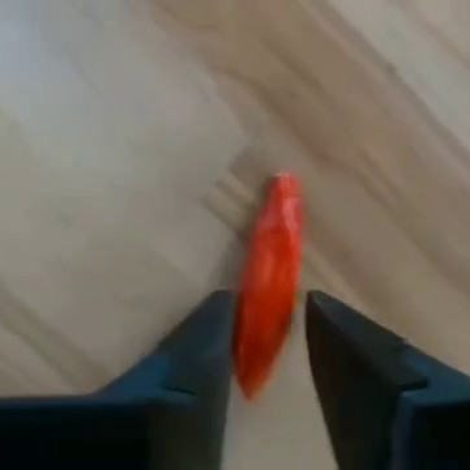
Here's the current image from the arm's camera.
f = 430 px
the red chili pepper range from camera (centimetres): 10.2
the red chili pepper real width (centimetres): 1.4
the red chili pepper real-world length (centimetres): 5.6
